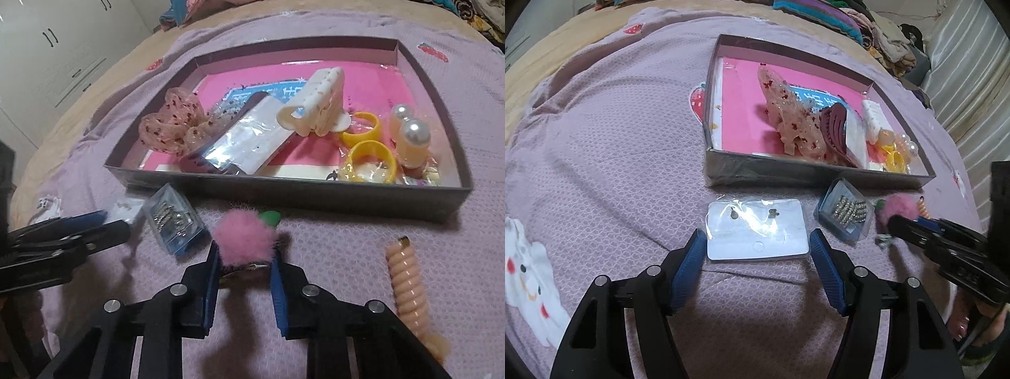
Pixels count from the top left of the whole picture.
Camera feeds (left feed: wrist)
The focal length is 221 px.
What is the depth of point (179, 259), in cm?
14.9
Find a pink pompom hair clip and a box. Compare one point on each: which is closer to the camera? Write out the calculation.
Pink pompom hair clip: pixel (243, 243), depth: about 10.4 cm
Box: pixel (292, 194), depth: about 12.5 cm
Compare the depths: 10.4 < 12.5
Answer: pink pompom hair clip
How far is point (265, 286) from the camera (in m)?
0.121
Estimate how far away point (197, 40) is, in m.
0.433
